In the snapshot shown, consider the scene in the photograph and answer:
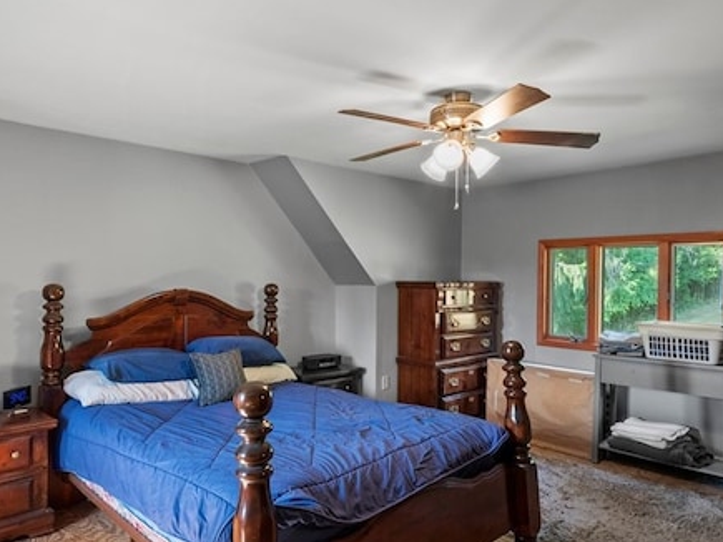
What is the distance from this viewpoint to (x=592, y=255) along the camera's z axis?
15.9ft

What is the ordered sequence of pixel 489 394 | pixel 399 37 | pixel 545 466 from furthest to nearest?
pixel 489 394 → pixel 545 466 → pixel 399 37

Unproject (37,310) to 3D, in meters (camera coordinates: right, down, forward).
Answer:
(-2.02, 0.24, 3.26)

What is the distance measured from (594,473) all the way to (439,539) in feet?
7.09

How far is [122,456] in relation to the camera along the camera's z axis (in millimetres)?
2432

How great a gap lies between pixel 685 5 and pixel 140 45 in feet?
6.48

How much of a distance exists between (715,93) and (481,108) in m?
1.34

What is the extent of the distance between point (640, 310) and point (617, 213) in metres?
0.82

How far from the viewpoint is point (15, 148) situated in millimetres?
3199

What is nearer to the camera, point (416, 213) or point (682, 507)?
point (682, 507)

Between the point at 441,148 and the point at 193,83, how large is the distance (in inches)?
48.2

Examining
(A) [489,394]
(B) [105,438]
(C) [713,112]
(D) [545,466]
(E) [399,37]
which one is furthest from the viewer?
(A) [489,394]

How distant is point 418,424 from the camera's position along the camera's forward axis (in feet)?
8.98

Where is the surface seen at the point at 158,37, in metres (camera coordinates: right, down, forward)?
(-0.78, -0.90, 2.05)

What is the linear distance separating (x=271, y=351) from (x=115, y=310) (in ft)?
3.79

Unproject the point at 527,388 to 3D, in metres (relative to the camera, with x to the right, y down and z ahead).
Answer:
(1.41, 1.01, 4.75)

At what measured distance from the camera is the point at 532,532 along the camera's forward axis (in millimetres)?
2750

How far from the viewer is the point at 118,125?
128 inches

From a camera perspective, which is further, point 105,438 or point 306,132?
point 306,132

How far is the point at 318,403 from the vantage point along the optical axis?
3.28 metres

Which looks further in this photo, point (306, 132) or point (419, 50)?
point (306, 132)

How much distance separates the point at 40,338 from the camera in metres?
3.27

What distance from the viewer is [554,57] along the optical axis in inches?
90.2
